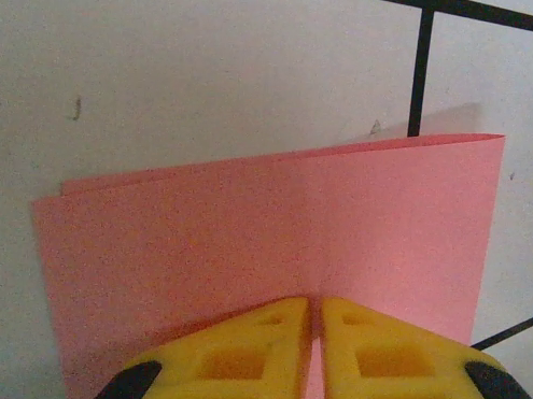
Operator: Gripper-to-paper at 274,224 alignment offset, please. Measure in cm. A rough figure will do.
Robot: Correction is 1 centimeter left and 3 centimeters up.
